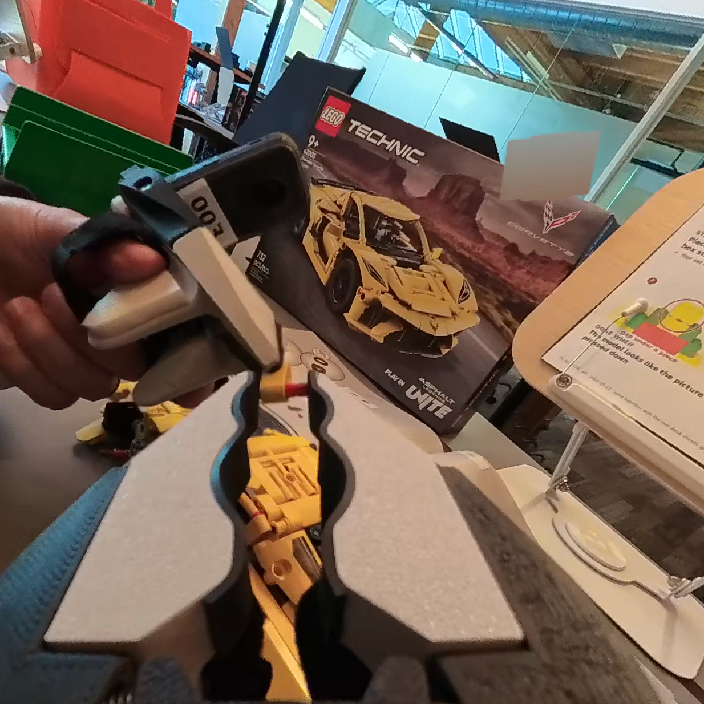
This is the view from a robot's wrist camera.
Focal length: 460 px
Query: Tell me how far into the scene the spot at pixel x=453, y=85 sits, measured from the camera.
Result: approximately 494.2 centimetres
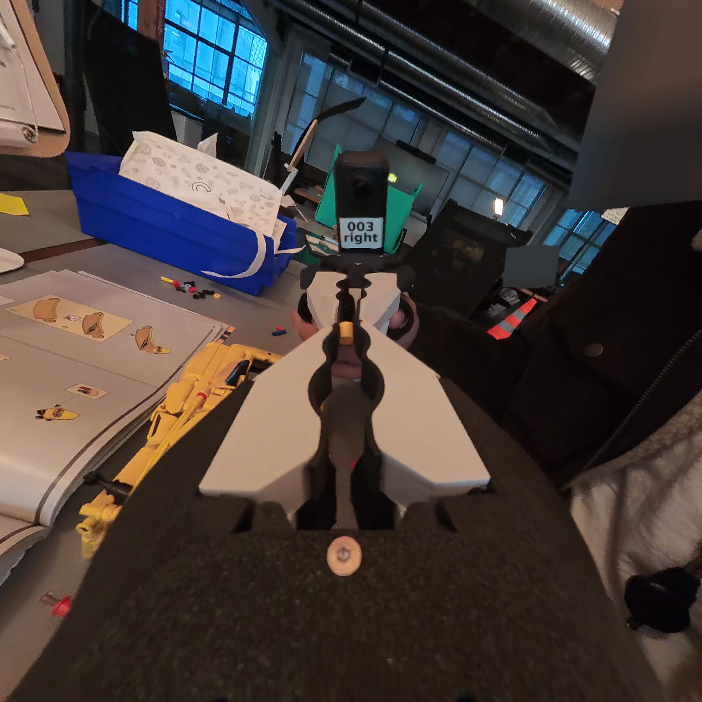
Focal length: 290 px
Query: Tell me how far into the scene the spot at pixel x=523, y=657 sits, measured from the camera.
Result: approximately 4.0 centimetres
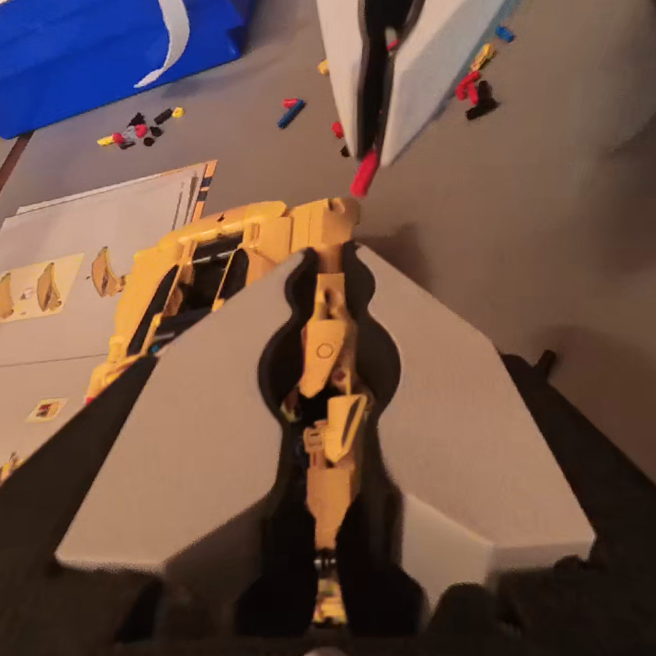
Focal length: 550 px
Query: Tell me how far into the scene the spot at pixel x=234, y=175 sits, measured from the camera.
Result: approximately 34.9 centimetres
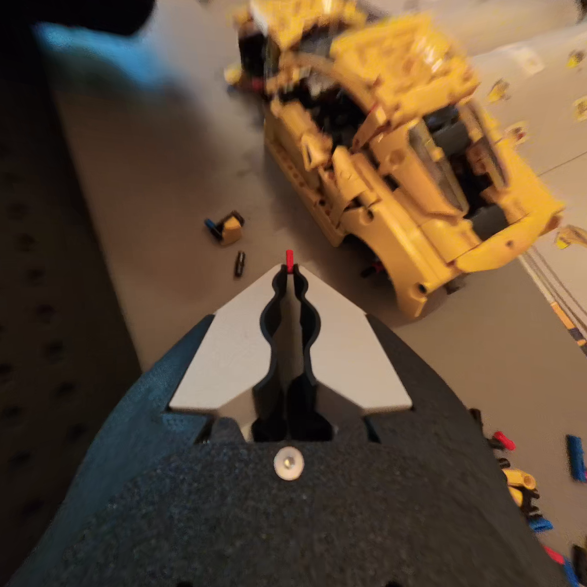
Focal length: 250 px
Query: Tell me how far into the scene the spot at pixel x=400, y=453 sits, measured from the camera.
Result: approximately 5.1 centimetres
